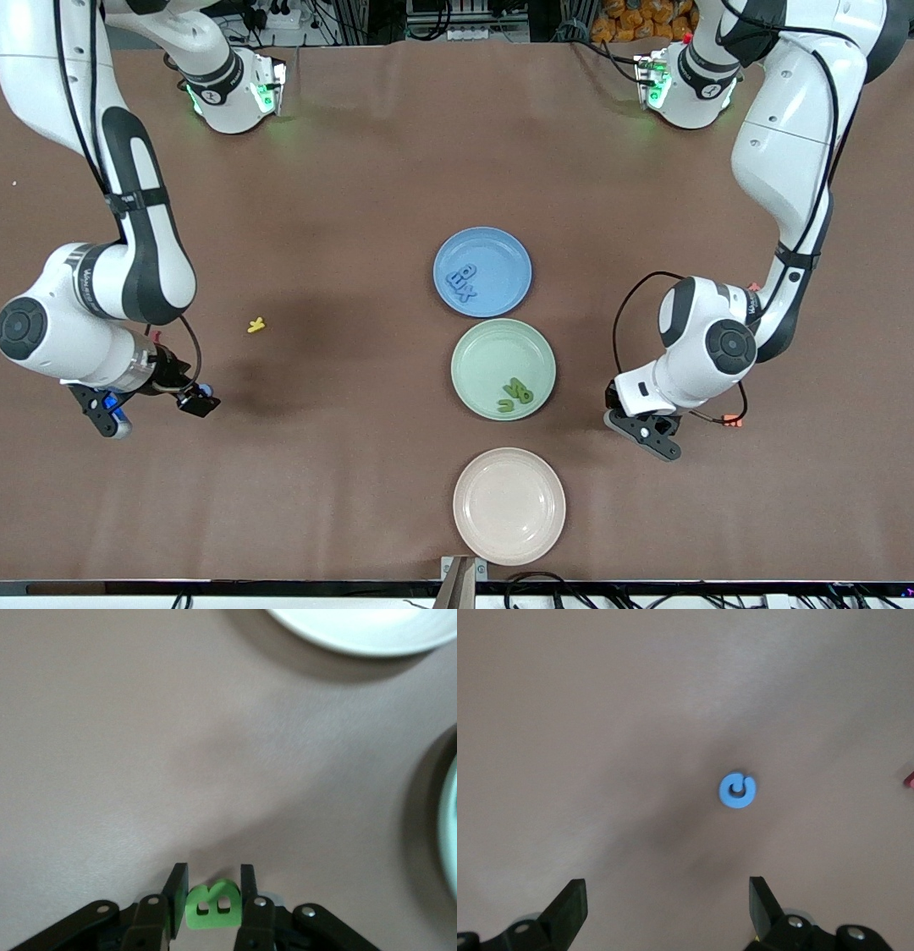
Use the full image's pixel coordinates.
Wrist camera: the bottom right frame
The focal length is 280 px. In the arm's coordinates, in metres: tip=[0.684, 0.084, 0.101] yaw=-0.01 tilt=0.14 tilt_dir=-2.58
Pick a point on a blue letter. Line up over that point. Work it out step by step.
Blue letter: at (736, 791)
Spot straight below the gripper: (687, 823)
Offset right in the image ≈ 0.046 m
Offset up in the image ≈ 0.033 m
Image right, in the arm's axes = (cos(yaw), sin(yaw)) = (cos(-0.01), sin(-0.01)) = (1.000, -0.010)
Image up, in the arm's axes = (-sin(yaw), cos(yaw)) = (0.010, 1.000)
Move = offset right * image right + offset up * image up = 0.046 * (1.000, -0.010) + 0.033 * (0.010, 1.000) = (0.046, 0.033) m
Goal = tip + move = (0.684, 0.084) + (0.046, 0.033) = (0.730, 0.117) m
Distance to move = sqrt(0.046^2 + 0.033^2) = 0.057 m
Lined up already (within 0.02 m)? 0.057 >= 0.02, so no
